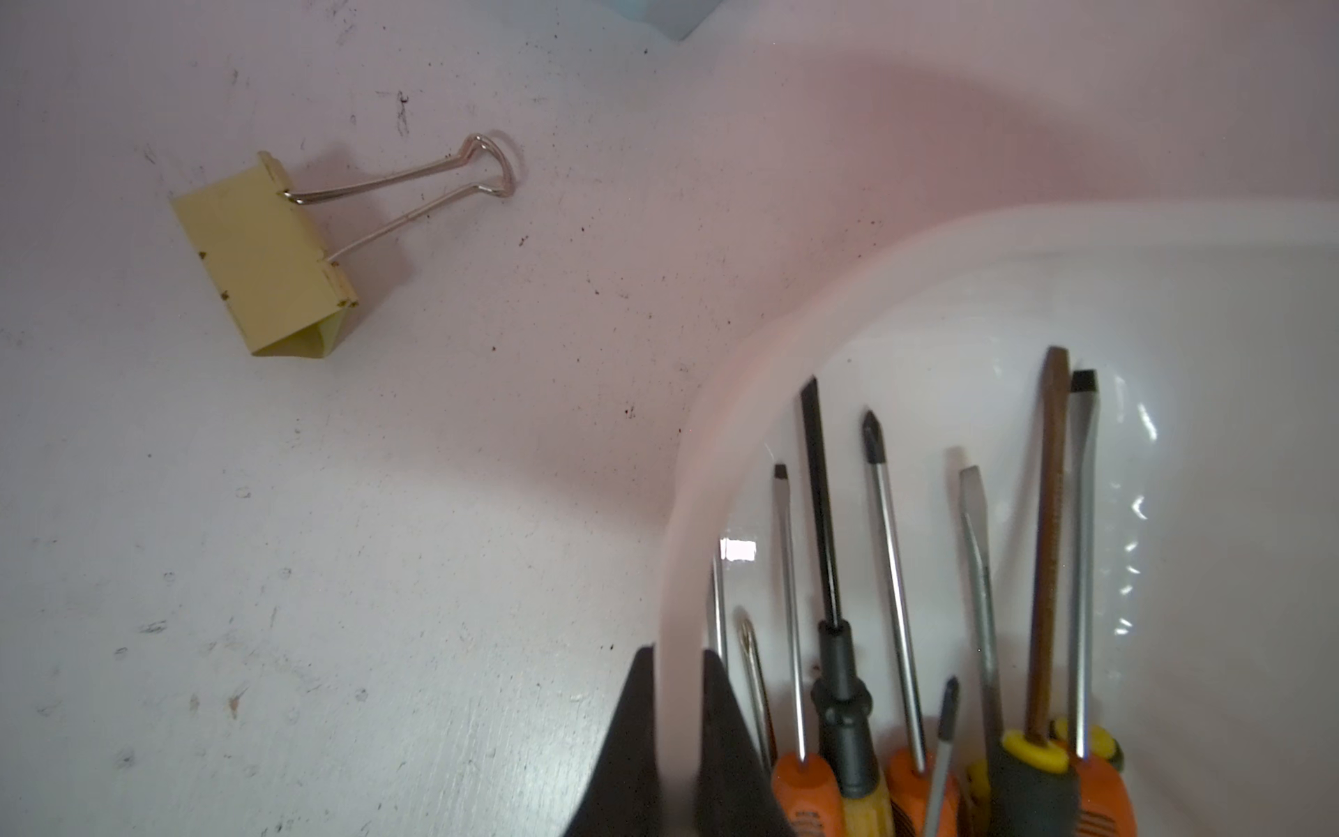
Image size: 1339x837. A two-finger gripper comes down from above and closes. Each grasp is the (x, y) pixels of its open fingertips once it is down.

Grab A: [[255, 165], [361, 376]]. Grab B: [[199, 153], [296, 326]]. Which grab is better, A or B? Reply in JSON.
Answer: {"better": "A", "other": "finger_hits_object"}

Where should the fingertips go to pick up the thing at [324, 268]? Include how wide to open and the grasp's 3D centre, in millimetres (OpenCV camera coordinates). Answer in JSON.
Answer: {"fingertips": [[280, 409], [373, 158]], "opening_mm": 86, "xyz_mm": [-117, -42, 159]}

